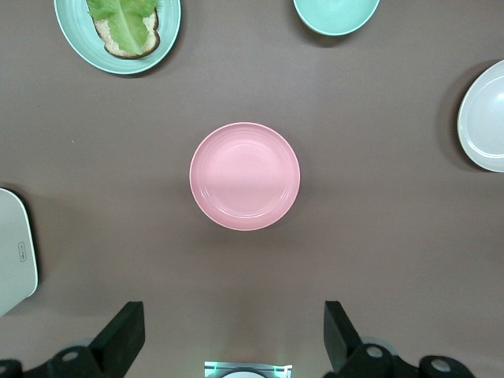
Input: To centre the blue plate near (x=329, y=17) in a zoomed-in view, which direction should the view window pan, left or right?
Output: Right.
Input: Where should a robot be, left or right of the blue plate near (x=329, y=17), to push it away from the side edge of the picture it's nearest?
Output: Right.
